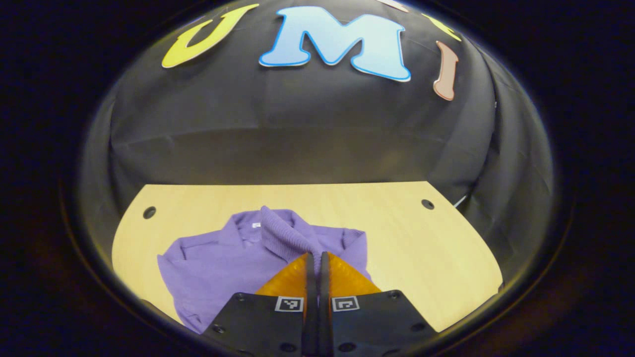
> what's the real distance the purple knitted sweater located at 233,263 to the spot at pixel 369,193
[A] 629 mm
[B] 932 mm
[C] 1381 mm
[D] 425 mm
D
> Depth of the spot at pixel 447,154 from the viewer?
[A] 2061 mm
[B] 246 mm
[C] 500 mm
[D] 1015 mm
C
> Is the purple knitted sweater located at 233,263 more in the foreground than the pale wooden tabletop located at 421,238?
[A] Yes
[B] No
A
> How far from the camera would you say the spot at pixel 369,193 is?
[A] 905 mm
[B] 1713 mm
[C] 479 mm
C
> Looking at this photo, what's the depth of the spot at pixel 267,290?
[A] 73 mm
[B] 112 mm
A
